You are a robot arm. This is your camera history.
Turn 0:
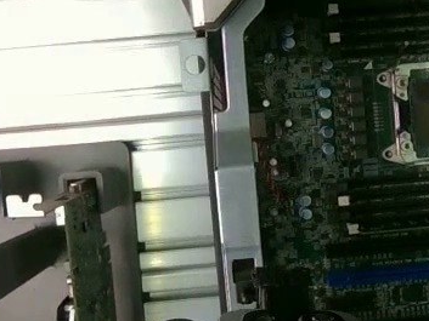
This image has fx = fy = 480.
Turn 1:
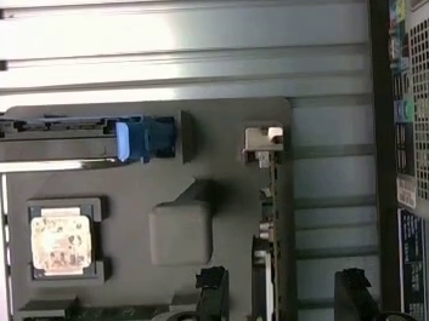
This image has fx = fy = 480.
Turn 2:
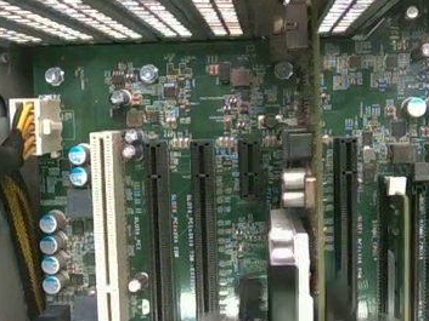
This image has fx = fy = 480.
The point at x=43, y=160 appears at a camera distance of 21.9 cm.
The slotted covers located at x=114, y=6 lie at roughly 14.1 cm from the camera.
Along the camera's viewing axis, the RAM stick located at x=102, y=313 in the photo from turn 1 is 36.6 cm out.
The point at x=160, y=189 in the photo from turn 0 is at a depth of 37.8 cm.
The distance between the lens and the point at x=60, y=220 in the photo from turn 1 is 36.2 cm.
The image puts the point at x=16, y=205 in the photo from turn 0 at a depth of 25.7 cm.
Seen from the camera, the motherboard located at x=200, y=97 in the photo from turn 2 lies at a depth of 20.9 cm.
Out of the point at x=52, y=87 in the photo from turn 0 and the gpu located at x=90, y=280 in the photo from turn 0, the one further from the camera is the point at x=52, y=87 in the photo from turn 0.
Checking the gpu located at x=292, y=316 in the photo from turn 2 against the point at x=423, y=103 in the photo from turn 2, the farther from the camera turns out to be the point at x=423, y=103 in the photo from turn 2.
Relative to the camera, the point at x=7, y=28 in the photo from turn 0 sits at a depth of 37.9 cm.
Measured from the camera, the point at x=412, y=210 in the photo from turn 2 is 19.9 cm away.
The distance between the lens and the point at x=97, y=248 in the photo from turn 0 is 34.0 cm.
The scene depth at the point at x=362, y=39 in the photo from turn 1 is 35.7 cm.
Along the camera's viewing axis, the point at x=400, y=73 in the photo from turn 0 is 33.9 cm out.
